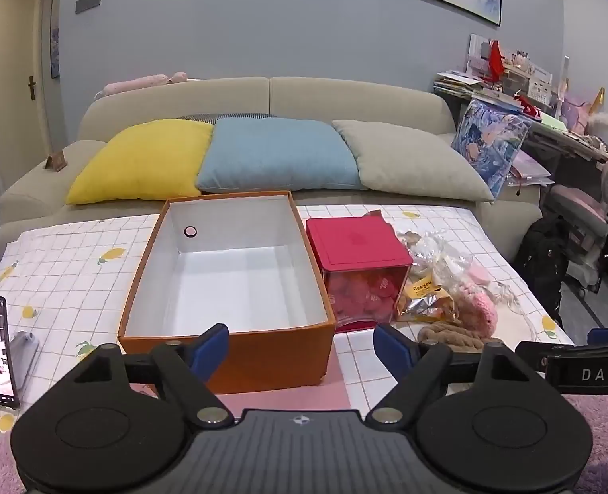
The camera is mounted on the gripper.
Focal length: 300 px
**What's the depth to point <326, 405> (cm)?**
Maybe 31.5 cm.

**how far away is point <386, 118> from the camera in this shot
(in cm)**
I'd estimate 131.6 cm.

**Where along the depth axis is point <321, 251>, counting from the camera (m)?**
Somewhere near 0.364 m.

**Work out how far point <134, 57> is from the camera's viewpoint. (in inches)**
That's 43.4 in.

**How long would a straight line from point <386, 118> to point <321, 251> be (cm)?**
Roughly 120.2 cm in a straight line.

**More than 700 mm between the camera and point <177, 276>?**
no

